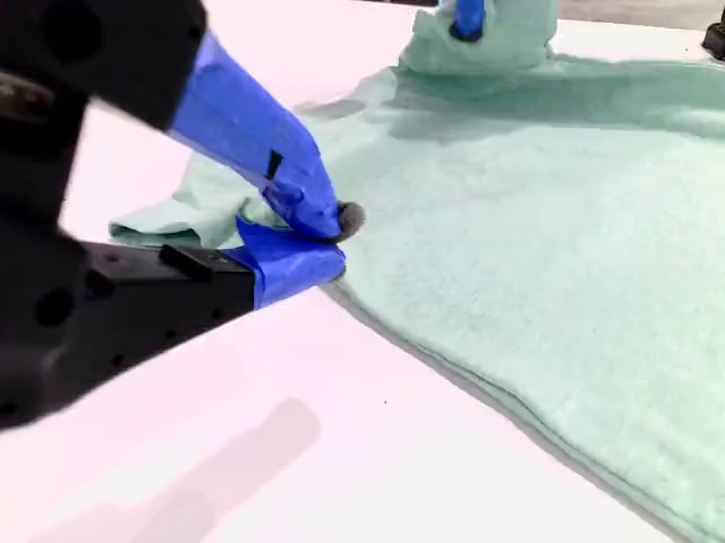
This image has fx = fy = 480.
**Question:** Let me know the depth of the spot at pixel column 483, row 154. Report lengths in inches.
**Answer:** The spot at pixel column 483, row 154 sits 10.6 in from the camera.

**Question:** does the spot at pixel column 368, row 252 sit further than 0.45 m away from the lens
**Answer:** No

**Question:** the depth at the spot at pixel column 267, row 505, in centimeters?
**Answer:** The distance between the lens and the spot at pixel column 267, row 505 is 12.1 cm.

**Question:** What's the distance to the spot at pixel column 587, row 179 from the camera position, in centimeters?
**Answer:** The camera is separated from the spot at pixel column 587, row 179 by 24.3 cm.

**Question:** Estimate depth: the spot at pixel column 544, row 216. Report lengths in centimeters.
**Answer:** From where the picture was taken, the spot at pixel column 544, row 216 is about 21.9 cm away.

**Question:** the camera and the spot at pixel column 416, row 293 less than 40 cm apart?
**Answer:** Yes

